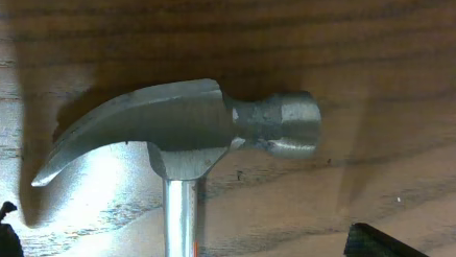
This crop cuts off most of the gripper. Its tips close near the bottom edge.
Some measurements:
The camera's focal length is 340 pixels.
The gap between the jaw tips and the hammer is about 1.6 inches.
